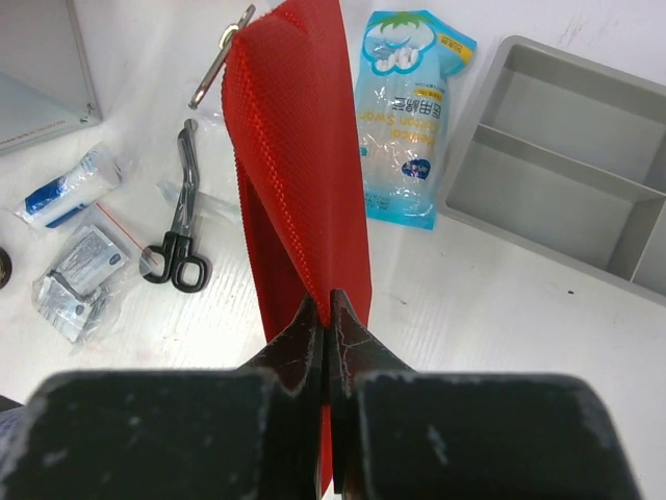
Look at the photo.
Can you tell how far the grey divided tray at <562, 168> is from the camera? About 31.0 centimeters
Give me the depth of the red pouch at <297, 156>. About 10.3 centimeters
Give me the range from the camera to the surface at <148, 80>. About 36.5 centimeters
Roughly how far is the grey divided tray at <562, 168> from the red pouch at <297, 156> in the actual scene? About 28.1 centimeters
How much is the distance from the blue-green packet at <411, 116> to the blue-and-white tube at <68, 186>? About 28.8 centimeters
